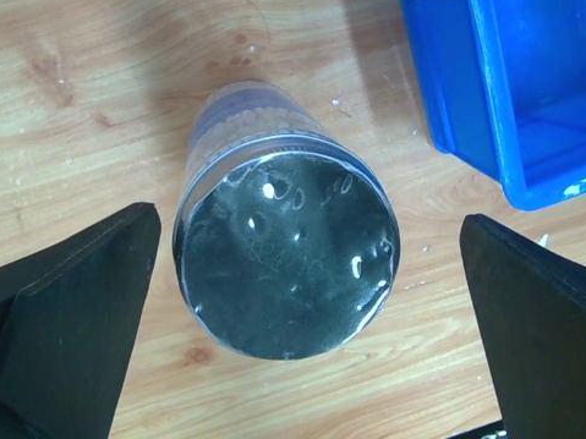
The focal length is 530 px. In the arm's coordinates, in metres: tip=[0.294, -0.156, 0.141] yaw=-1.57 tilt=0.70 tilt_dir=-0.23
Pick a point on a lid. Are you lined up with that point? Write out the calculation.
Lid: pixel (288, 256)
Spot straight below the gripper: (306, 216)
Gap right in the image ≈ -0.008 m
Gap up in the image ≈ -0.002 m
Image right, in the arm's axes = (cos(yaw), sin(yaw)) = (cos(-1.57), sin(-1.57)) = (0.001, -1.000)
Image up, in the arm's axes = (-sin(yaw), cos(yaw)) = (1.000, 0.001)
Move = gap right · image right + gap up · image up = -0.008 · (0.001, -1.000) + (-0.002) · (1.000, 0.001) = (-0.002, 0.008) m
Target = tip + move = (0.294, -0.156) + (-0.002, 0.008) = (0.292, -0.148) m
Length of the move = √((-0.002)² + 0.008²) = 0.008 m
Lined up (within 0.02 m)? 0.008 < 0.02, so yes
